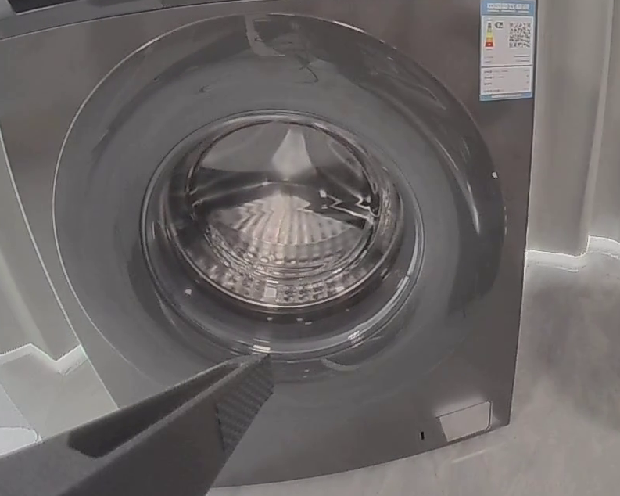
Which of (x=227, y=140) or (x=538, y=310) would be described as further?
(x=538, y=310)

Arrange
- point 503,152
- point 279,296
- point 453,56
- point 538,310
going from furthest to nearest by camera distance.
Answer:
point 538,310, point 279,296, point 503,152, point 453,56

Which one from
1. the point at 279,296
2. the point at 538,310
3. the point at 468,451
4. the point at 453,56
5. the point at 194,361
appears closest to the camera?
the point at 453,56

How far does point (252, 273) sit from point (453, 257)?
273 millimetres

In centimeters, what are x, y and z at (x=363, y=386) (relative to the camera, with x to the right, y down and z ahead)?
(6.0, 17.7, 52.2)

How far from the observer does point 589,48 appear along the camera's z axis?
0.72m

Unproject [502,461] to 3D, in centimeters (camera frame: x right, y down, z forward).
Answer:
(29.9, 38.6, 63.0)

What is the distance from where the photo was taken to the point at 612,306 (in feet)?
2.76

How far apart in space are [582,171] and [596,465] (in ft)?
2.36

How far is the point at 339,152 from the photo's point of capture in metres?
0.45

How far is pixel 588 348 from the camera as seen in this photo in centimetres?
76.5

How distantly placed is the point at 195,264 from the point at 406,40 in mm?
373

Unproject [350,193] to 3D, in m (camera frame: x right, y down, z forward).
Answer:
(0.046, -0.063, 0.479)

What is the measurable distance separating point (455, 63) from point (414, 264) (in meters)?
0.23

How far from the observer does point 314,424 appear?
61.1 cm

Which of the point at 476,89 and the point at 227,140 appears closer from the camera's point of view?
the point at 476,89

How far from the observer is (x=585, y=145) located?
848 millimetres

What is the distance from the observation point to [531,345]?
0.82 meters

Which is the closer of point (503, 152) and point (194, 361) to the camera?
point (503, 152)

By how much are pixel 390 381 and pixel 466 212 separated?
242mm

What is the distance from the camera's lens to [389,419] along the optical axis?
615 millimetres

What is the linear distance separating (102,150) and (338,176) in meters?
0.25

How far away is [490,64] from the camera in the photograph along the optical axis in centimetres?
35.7
